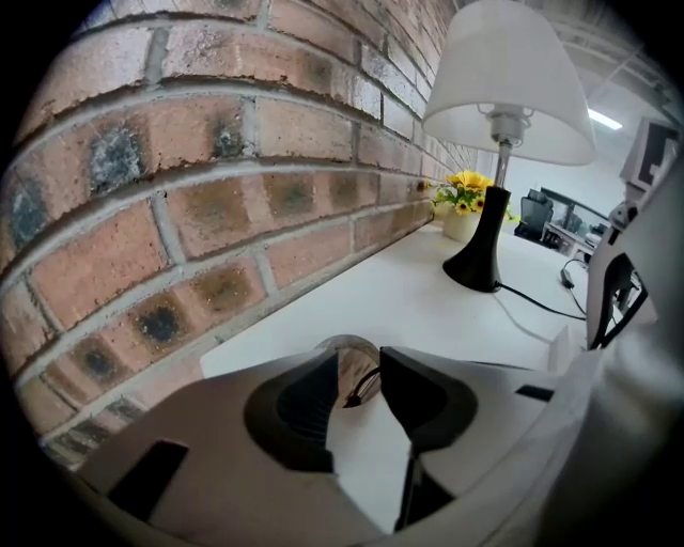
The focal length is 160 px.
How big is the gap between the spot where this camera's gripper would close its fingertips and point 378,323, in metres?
0.040

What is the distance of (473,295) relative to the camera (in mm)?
179

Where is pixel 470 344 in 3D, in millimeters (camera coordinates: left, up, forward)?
(-106, -70, 120)

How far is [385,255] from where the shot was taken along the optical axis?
10.66 inches

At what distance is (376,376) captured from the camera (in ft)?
0.342

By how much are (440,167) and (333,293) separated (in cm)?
55.3

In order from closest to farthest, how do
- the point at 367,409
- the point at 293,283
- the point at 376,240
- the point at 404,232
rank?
the point at 367,409 < the point at 293,283 < the point at 376,240 < the point at 404,232

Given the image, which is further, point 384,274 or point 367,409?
point 384,274

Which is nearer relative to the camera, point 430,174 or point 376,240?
point 376,240

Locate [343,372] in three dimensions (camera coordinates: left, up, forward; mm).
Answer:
(8, -78, 108)

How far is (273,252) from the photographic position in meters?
0.135

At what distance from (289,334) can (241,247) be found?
84 mm

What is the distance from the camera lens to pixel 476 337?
12.7cm

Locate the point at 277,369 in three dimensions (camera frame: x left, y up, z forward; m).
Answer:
(0.038, -0.050, 0.067)

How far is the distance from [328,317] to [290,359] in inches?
2.86

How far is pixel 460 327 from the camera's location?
0.454ft

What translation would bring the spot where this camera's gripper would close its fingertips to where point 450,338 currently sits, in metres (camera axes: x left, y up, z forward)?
(-0.080, -0.011, 0.019)

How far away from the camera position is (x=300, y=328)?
0.450ft

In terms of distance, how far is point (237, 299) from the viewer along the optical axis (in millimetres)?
119

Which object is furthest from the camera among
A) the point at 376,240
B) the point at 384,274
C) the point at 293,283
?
the point at 376,240

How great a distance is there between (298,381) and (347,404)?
0.050 m

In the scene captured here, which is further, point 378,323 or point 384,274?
point 384,274

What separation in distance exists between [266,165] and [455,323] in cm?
22.1

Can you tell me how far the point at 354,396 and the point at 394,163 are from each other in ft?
1.001

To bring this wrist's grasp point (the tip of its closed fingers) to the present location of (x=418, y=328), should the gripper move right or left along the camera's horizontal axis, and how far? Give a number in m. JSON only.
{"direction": "right", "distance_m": 0.052}

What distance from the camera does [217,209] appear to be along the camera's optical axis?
8.7cm

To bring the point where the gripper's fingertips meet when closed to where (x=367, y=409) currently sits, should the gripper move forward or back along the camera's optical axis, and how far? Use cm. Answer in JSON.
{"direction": "back", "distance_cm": 2.7}
